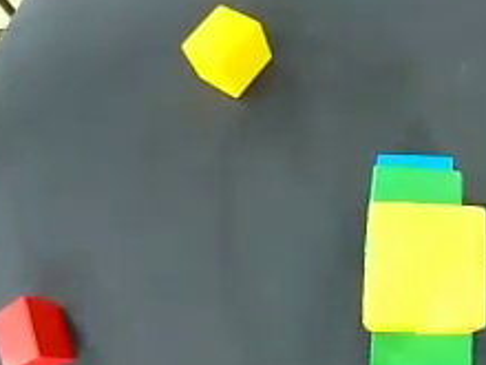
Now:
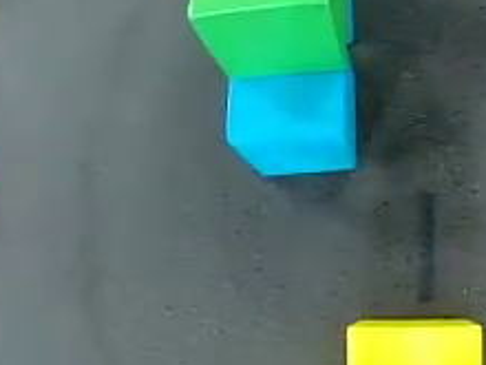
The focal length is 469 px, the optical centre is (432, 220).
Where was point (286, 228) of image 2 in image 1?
out of view
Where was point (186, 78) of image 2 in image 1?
[307, 340]
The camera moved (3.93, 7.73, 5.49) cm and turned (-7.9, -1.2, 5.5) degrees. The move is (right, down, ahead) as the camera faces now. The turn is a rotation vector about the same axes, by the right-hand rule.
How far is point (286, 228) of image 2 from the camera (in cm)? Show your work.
Match in image 1: out of view, so can't triangulate
Estimated depth ≈ 13.2 cm
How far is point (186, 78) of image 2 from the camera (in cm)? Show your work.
Match in image 1: (307, 340)
Lens distortion: too large to triangulate
Estimated depth ≈ 13.9 cm
